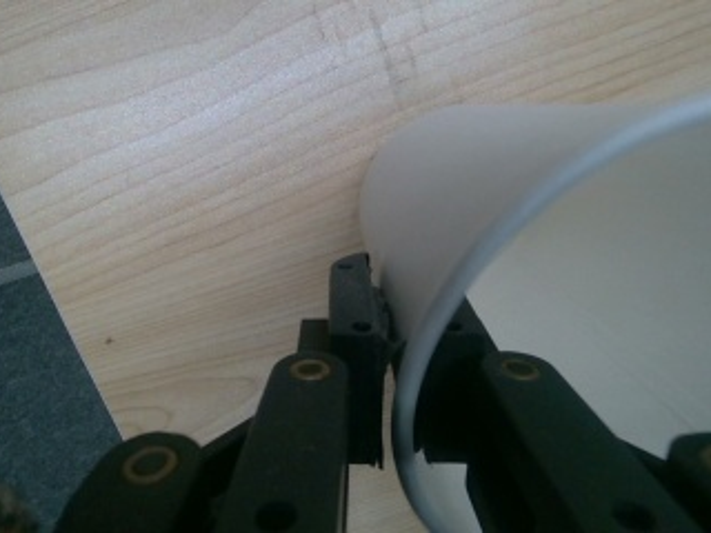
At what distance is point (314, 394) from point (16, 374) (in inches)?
41.22

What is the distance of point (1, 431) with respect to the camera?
2.961ft

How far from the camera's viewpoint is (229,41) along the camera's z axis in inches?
6.57

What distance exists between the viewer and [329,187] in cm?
18.1

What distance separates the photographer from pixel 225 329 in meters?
0.188

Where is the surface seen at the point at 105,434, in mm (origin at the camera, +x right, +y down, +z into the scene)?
(-494, 331, 925)

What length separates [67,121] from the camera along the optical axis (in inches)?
6.56

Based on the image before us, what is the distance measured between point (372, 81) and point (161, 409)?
152 millimetres

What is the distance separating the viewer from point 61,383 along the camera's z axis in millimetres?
890

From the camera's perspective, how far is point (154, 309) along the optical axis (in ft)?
0.603

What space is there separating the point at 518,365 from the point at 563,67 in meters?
0.146

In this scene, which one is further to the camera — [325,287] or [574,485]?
[325,287]

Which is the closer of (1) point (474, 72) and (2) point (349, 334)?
(2) point (349, 334)

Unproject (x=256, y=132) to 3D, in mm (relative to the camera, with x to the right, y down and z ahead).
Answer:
(-36, -49, 174)

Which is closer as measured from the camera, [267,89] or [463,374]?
[463,374]

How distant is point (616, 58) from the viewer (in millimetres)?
181

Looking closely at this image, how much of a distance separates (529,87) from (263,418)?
0.165 m

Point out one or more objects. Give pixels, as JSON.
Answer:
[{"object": "thin wall", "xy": [441, 256]}]
